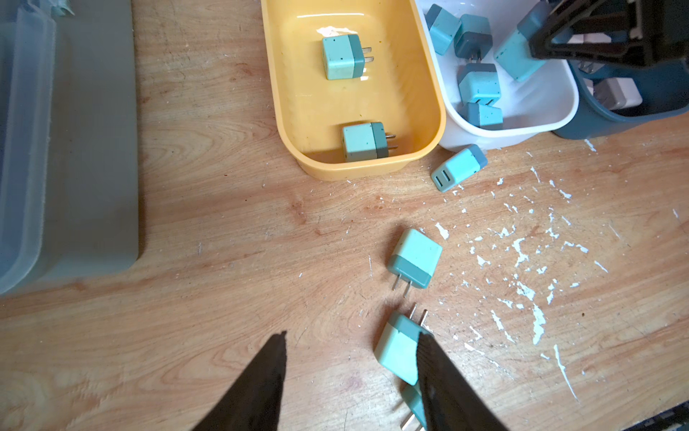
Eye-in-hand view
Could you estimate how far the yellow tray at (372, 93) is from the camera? Looks like 30.8 centimeters.
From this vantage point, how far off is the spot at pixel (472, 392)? Roughly 6.6 centimeters from the viewpoint.
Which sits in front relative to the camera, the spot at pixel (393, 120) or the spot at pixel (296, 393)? The spot at pixel (296, 393).
